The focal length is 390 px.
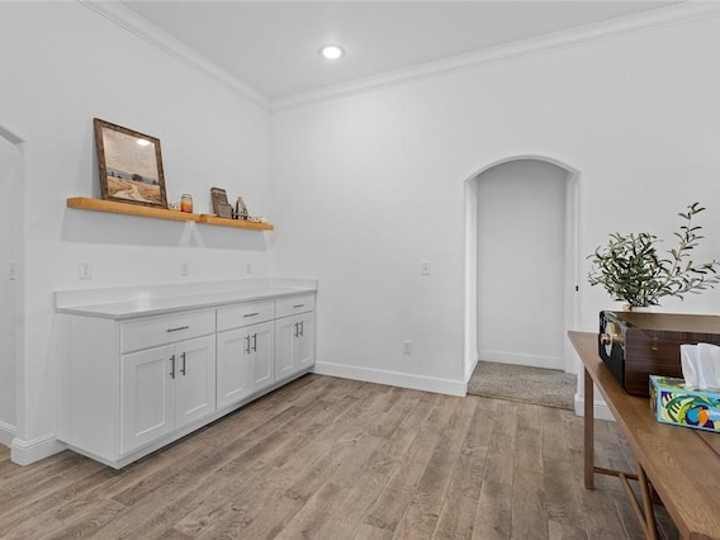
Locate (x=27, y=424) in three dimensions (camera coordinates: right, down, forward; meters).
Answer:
(-1.99, 0.92, 2.27)

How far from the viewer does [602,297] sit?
3041 millimetres

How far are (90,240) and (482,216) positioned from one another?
393cm

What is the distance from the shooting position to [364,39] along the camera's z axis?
3.19m

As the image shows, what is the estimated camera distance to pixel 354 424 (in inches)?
114

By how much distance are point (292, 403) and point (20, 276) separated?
2086 mm

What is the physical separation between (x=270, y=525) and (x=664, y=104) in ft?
12.3

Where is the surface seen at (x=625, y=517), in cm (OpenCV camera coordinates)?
(127, 118, 188)

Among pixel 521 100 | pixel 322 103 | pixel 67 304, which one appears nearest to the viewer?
pixel 67 304

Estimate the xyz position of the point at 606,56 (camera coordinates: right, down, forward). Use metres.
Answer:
(1.90, -1.65, 3.03)

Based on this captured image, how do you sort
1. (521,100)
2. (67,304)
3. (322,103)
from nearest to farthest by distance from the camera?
(67,304) < (521,100) < (322,103)

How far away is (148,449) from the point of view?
2.39 meters

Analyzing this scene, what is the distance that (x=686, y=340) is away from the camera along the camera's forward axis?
1227 mm

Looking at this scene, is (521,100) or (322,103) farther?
(322,103)

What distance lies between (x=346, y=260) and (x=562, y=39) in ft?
8.56

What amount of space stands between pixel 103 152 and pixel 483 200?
382 centimetres

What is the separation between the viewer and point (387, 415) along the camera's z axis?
10.1ft

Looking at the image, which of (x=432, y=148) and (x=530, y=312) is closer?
(x=432, y=148)

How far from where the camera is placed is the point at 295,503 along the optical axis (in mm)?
1963

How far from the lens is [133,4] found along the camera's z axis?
2.72 m

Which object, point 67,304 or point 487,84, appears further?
point 487,84

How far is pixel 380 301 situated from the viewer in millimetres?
3828

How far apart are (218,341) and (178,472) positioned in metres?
0.89
